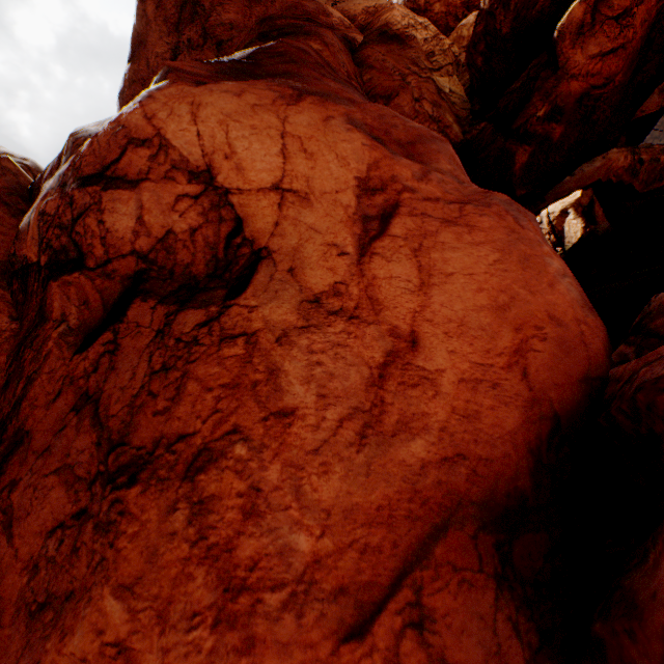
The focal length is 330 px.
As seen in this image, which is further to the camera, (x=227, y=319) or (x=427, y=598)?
(x=227, y=319)

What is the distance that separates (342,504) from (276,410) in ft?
5.79

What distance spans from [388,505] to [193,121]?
30.0 ft

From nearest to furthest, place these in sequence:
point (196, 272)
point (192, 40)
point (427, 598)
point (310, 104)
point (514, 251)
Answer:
point (427, 598) → point (196, 272) → point (514, 251) → point (310, 104) → point (192, 40)

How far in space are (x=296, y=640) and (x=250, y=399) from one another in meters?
3.18

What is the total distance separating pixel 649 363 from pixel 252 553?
7.18m

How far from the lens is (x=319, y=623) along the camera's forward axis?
4.18 m

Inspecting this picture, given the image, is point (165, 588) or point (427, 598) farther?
point (427, 598)

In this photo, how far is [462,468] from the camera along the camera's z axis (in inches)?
230

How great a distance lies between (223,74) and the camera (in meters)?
10.2

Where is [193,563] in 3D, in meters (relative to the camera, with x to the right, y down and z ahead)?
(-1.87, 3.13, 4.49)

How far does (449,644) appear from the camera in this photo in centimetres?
445

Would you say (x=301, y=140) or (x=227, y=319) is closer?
(x=227, y=319)

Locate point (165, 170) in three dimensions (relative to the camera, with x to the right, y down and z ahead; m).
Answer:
(-3.88, -3.76, 7.73)

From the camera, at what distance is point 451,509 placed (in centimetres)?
556

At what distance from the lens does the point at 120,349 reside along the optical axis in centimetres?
723

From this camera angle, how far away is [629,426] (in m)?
5.71

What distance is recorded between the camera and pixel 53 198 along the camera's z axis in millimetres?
8641

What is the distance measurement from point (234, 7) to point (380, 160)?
2094 centimetres

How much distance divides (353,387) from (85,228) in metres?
7.43

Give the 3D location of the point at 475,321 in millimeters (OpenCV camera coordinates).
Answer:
(2960, -224, 6840)

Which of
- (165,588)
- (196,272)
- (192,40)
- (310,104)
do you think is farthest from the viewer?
(192,40)

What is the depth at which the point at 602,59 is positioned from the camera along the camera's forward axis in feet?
48.4
